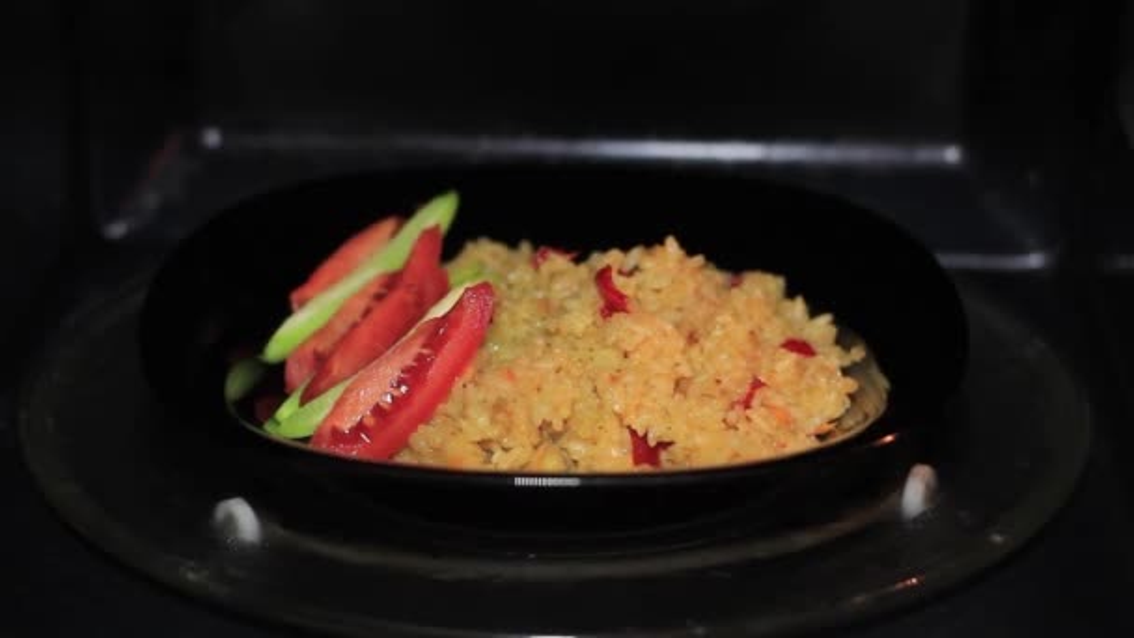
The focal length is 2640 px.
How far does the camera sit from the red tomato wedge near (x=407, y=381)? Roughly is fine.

The camera is 62 cm from the red tomato wedge near (x=407, y=381).

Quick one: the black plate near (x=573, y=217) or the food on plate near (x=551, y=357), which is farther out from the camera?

The more distant is the black plate.

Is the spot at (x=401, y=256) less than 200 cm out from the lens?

Yes

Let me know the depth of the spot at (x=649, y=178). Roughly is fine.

72 cm.

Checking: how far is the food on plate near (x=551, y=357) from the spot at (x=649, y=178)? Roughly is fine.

About 11 cm, straight-line.

